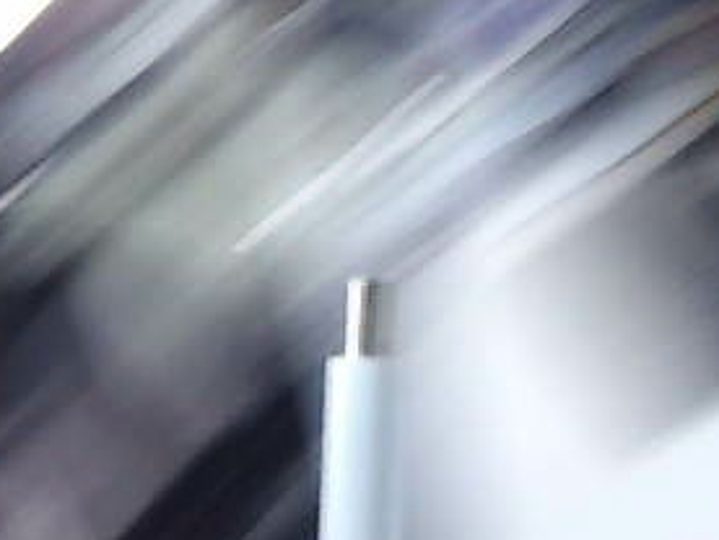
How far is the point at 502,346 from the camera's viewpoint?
995mm

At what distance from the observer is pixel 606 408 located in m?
0.814

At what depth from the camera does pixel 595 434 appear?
80.0cm

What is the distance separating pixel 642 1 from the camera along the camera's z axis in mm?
1322

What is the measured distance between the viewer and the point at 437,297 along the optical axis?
1182 mm

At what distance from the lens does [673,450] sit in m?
0.729

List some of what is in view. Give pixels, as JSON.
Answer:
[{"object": "white charging cable", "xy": [354, 504]}]

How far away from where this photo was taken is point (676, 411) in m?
0.759

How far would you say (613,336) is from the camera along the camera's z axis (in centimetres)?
88.8
